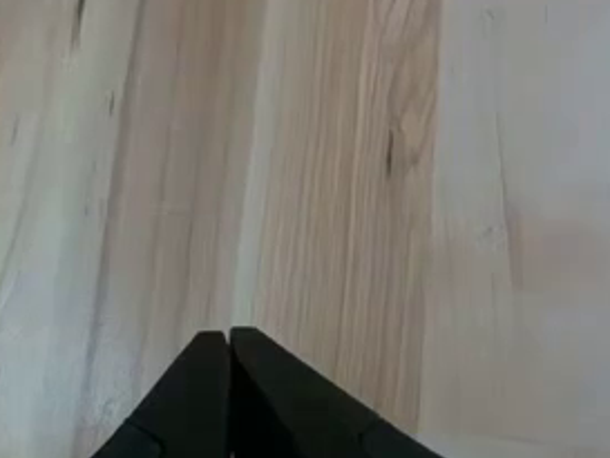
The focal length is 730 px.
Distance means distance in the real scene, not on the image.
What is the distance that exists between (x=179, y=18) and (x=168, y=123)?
0.100 feet

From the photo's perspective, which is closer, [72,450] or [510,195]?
[72,450]

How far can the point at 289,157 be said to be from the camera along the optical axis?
7.27 inches

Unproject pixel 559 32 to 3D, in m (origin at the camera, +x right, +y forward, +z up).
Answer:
(0.062, 0.197, 0.049)

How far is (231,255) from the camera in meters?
0.18

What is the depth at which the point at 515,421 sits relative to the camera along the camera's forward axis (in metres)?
0.17

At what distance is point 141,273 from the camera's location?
0.575 feet

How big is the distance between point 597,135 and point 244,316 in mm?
95

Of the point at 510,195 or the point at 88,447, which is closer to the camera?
the point at 88,447

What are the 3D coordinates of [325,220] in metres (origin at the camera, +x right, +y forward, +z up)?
(0.004, 0.181, 0.002)

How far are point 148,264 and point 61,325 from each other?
26mm

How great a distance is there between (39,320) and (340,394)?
0.11 meters

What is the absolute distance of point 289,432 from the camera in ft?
0.24

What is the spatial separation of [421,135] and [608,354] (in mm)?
65

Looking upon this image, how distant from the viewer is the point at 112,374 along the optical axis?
0.553ft

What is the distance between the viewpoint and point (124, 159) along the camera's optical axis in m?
0.18

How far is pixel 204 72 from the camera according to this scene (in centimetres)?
18.9

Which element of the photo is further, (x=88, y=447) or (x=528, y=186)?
(x=528, y=186)

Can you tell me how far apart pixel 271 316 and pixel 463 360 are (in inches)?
1.75

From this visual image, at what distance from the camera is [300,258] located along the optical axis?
0.585 ft

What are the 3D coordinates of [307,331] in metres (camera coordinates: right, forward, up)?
(0.000, 0.174, -0.024)
